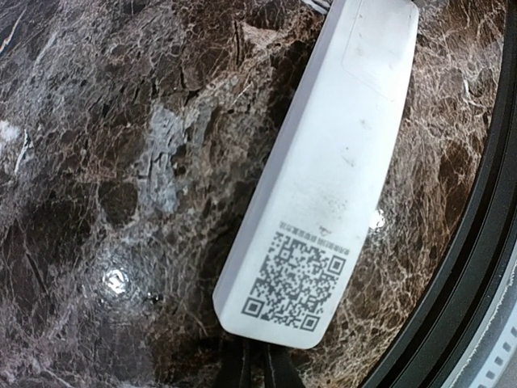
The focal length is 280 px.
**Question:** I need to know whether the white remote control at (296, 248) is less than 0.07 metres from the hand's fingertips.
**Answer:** yes

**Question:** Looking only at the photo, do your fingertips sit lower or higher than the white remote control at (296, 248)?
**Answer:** lower

